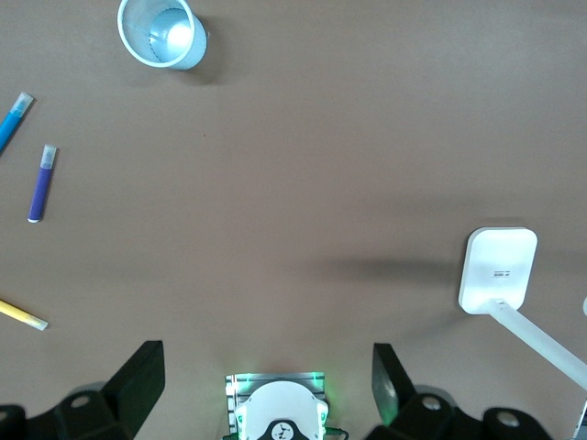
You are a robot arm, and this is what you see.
Locate the blue cup and estimate the distance from the camera (inches). Answer: 158,32, 19.9 in
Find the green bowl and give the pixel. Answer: no green bowl in this image
